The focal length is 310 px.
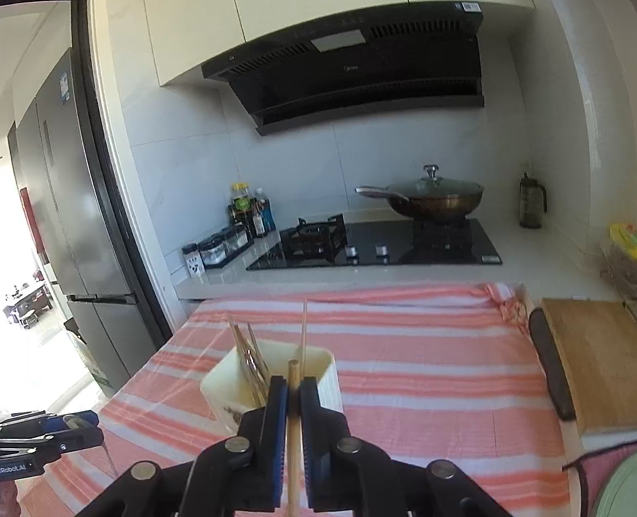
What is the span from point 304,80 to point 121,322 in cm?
120.6

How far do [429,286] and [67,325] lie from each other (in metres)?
2.231

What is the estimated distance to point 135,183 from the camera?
81.0cm

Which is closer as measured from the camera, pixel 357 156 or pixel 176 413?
pixel 176 413

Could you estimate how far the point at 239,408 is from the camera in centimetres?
32.0

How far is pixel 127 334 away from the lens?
110.2 centimetres

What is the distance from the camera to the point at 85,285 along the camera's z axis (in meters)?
1.101

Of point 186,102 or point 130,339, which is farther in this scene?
point 130,339

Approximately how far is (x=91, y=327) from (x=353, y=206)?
1.458 m

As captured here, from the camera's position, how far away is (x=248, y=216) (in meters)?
1.271

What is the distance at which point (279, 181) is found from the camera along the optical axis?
1.318 metres

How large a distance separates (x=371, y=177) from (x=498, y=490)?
3.686 feet

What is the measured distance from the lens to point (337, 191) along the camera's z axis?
1.260 m

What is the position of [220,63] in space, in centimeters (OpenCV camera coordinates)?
(-29.5, -65.4, 80.8)

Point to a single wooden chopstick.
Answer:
(293, 461)

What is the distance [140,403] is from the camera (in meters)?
0.492

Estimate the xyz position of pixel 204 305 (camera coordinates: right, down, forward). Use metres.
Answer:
(-0.342, 0.136, 0.861)

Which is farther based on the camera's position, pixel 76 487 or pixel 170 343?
pixel 170 343
